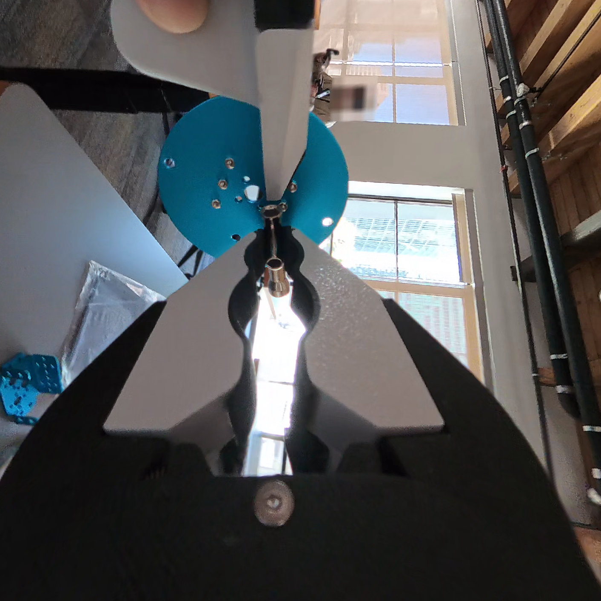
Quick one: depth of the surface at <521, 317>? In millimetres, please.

Maybe 3711 mm.

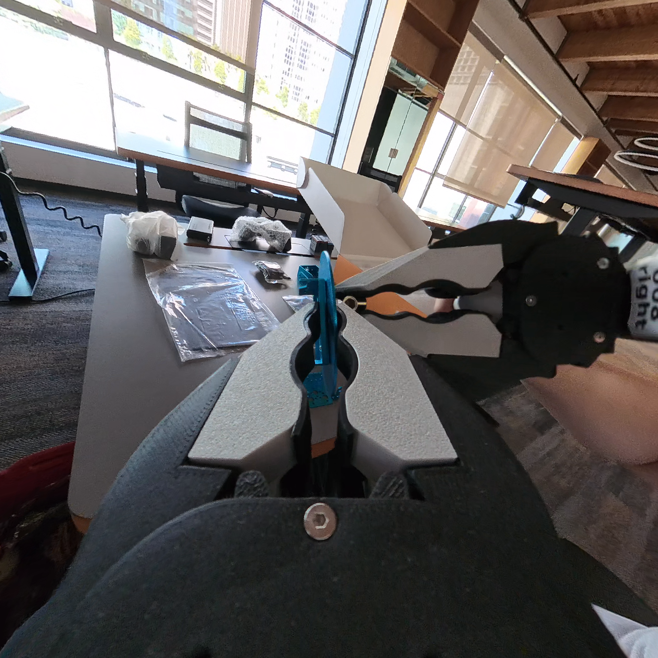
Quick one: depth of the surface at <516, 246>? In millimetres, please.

Maybe 154 mm.

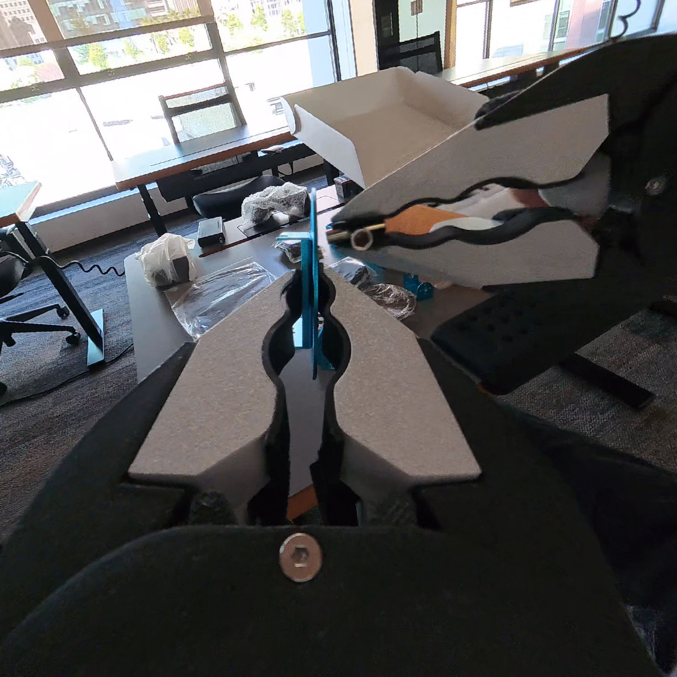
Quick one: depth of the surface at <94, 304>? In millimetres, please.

Maybe 2155 mm.

